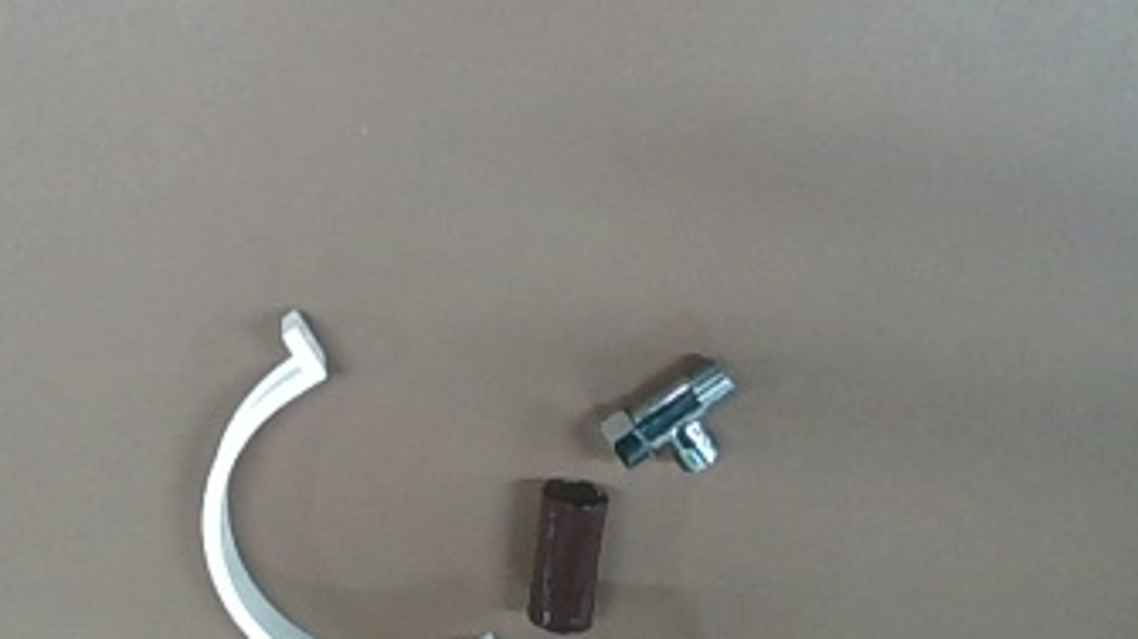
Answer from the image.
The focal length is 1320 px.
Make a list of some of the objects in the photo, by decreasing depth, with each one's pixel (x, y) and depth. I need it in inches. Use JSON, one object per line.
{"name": "dark brown cylinder", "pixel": [565, 572], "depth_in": 22.6}
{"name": "silver metal fitting", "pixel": [674, 412], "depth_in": 22.2}

